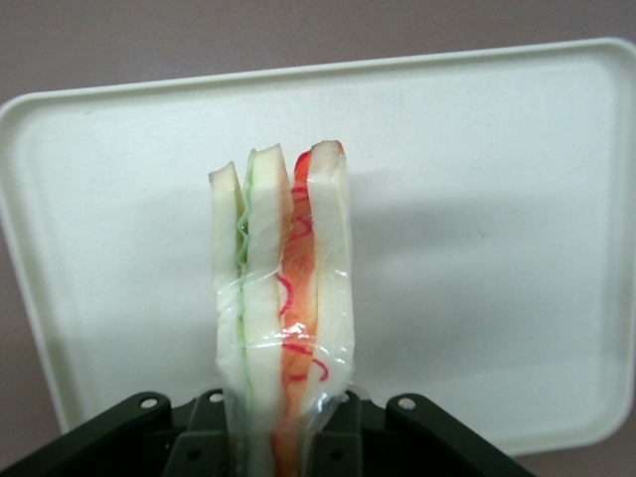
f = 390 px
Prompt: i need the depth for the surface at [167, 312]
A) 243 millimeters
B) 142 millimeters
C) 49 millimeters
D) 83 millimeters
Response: A

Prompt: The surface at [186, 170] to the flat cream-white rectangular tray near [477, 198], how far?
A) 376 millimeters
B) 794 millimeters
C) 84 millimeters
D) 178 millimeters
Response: D

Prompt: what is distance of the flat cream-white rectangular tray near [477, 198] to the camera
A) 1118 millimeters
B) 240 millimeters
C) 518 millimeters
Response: B

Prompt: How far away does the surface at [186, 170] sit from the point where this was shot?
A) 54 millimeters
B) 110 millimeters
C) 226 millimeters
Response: C

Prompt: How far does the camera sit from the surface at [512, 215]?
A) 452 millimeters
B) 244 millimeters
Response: B

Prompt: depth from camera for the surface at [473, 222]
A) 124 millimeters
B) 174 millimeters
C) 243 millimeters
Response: C

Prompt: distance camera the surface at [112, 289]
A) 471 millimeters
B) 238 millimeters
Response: B

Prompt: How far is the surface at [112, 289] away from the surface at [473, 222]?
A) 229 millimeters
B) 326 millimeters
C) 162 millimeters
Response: A

